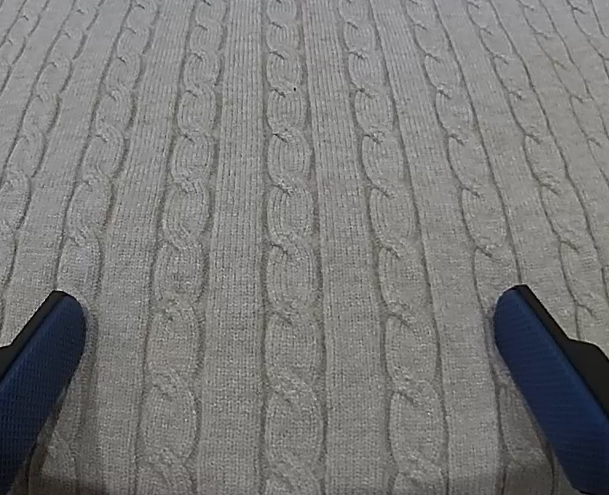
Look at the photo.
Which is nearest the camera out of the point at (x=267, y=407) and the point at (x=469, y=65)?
The point at (x=267, y=407).
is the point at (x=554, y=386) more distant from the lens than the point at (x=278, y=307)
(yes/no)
No.
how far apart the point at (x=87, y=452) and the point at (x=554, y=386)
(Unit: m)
~0.094 metres.
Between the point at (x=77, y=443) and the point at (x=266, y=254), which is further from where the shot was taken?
The point at (x=266, y=254).
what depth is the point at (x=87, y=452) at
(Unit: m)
~0.093 metres.
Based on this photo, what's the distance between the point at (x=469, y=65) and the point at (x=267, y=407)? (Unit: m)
~0.124 metres.
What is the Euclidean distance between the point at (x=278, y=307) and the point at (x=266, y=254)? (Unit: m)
~0.014 metres.
